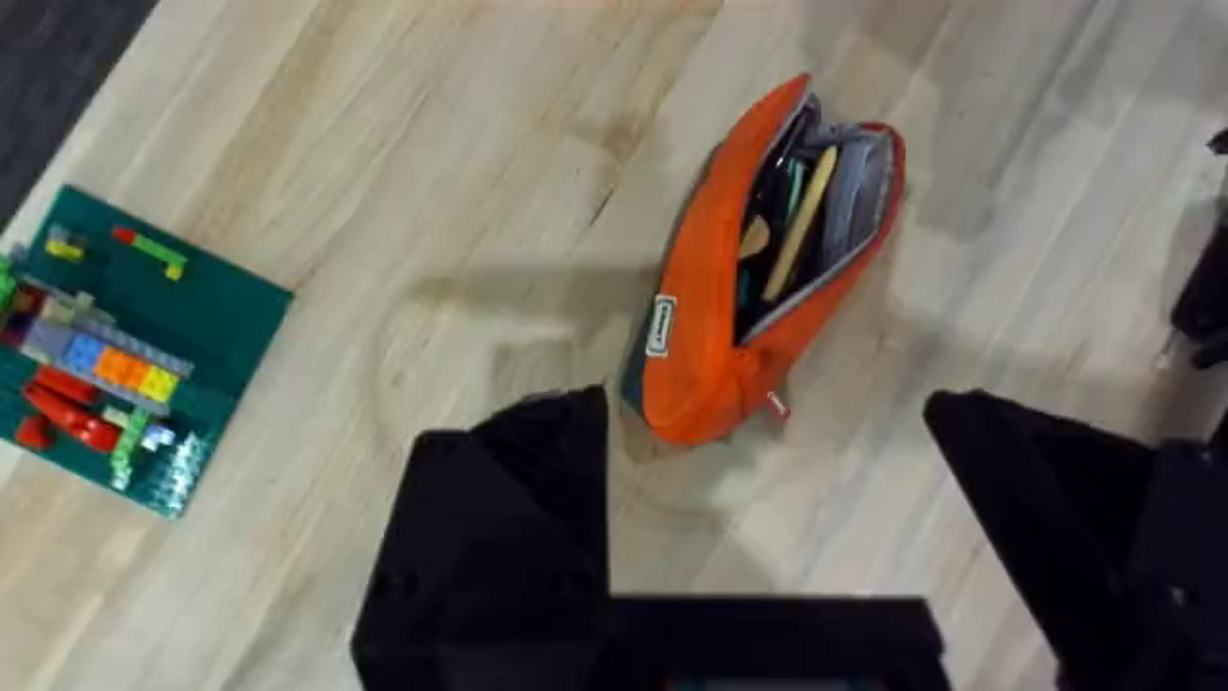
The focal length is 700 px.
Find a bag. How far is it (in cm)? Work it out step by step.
Pixel: (795, 200)
Edges: (662, 436), (839, 125)
Apparent size = √((839 − 662)² + (436 − 125)²) = 358 px
Physical size ≈ 22.4 cm
Depth = focal length × physical size ÷ apparent size = 700 × 22.4 ÷ 358 = 43.8 cm
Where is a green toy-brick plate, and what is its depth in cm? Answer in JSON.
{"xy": [206, 315], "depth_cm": 44.6}
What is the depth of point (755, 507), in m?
0.468
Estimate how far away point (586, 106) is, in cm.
46.9
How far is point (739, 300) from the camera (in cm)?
43.4
